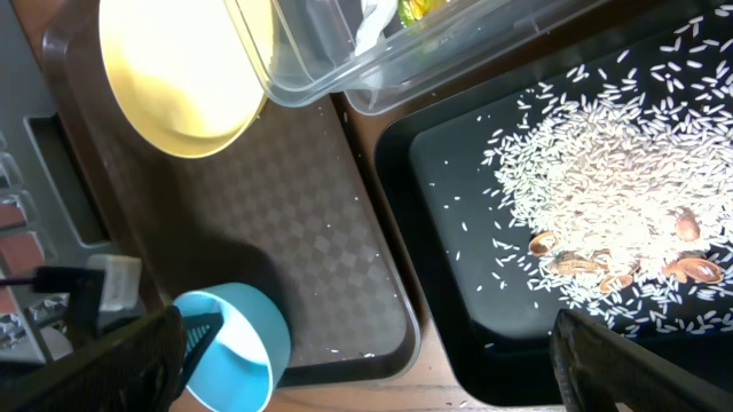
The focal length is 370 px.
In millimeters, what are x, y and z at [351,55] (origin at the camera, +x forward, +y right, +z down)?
(245, -8, -99)

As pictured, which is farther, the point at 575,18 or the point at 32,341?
the point at 32,341

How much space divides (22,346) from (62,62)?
0.285m

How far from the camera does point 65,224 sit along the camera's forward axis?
0.383 m

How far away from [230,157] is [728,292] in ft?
1.113

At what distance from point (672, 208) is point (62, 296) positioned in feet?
1.630

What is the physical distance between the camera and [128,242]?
39.7 cm

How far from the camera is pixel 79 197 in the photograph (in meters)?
0.401

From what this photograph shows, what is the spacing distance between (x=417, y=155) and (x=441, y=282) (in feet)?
0.287

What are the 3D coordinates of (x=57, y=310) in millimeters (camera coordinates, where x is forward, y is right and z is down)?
(360, -298, 103)

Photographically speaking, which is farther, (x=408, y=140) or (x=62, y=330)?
(x=62, y=330)

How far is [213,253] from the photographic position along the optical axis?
0.351 m

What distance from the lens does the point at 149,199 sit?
37.0 centimetres

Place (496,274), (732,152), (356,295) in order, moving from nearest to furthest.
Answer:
(732,152), (496,274), (356,295)

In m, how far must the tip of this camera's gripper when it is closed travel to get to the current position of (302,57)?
0.149

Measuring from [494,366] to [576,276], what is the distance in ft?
0.273

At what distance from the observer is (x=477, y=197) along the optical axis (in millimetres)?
239

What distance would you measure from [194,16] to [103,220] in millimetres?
250

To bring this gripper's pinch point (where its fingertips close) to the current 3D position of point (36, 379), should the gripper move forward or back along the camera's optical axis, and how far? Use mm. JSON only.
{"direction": "back", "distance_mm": 35}

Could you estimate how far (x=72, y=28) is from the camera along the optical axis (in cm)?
35.5

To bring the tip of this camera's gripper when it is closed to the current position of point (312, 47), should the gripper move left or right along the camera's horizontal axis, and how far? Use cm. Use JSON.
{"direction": "left", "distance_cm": 2.9}

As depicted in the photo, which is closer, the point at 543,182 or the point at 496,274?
the point at 543,182

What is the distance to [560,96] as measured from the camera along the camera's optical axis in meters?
0.206

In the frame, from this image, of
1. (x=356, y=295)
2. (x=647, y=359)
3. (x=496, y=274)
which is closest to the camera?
(x=647, y=359)

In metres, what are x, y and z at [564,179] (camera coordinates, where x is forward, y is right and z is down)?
(0.215, 0.117, -0.015)

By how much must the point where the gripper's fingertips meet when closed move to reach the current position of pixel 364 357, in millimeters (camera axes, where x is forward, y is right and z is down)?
(212, 2, 91)

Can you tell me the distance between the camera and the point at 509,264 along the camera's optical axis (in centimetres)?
24.0
